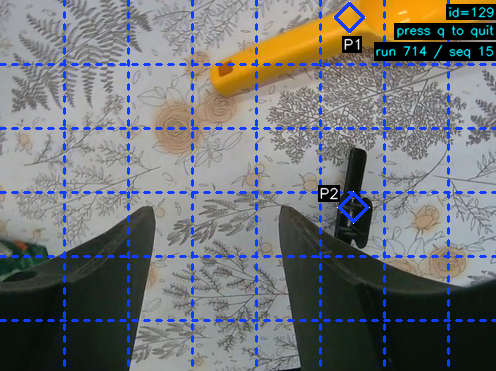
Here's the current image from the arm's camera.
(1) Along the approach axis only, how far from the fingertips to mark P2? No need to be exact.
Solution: 54 mm.
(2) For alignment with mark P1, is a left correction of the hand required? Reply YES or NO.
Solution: NO.
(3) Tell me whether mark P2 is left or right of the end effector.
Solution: Right.
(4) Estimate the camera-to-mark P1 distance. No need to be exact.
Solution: 221 mm.
